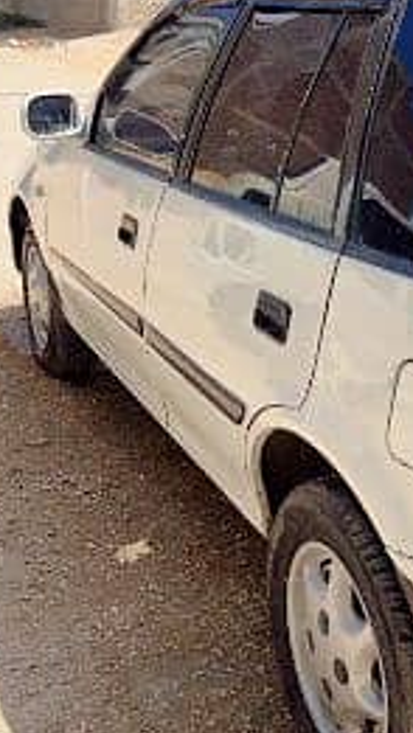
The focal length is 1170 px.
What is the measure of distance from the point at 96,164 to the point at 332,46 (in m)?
1.55

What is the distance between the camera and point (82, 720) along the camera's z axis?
2.85 m

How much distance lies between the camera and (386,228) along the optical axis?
7.13ft

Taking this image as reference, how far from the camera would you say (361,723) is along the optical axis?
96.3 inches

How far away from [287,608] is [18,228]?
3013mm

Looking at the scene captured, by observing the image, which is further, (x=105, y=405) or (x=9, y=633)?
(x=105, y=405)

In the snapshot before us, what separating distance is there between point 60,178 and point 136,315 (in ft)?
3.51

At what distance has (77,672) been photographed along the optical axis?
3032 mm

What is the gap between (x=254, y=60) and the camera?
9.59 ft

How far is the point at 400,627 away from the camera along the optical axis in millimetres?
2142

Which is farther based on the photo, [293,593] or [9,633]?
[9,633]

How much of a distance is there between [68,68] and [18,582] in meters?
15.1

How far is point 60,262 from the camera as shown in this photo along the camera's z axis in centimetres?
439

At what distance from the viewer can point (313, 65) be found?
2.60 metres

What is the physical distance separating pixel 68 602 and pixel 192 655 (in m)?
0.45

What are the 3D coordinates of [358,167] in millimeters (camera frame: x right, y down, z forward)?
(302, -399, 2306)

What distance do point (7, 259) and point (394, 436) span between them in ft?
17.1

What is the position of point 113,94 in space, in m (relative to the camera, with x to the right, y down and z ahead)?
(-0.32, -0.93, 3.98)

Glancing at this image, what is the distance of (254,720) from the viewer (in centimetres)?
282

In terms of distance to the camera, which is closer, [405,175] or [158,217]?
[405,175]

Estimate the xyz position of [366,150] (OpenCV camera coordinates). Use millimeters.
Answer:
(316, -429, 2283)

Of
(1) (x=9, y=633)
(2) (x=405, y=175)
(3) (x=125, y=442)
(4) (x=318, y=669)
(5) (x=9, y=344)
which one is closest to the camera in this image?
(2) (x=405, y=175)

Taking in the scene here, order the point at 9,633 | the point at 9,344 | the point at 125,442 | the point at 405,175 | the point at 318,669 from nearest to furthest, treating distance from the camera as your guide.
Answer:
the point at 405,175 → the point at 318,669 → the point at 9,633 → the point at 125,442 → the point at 9,344
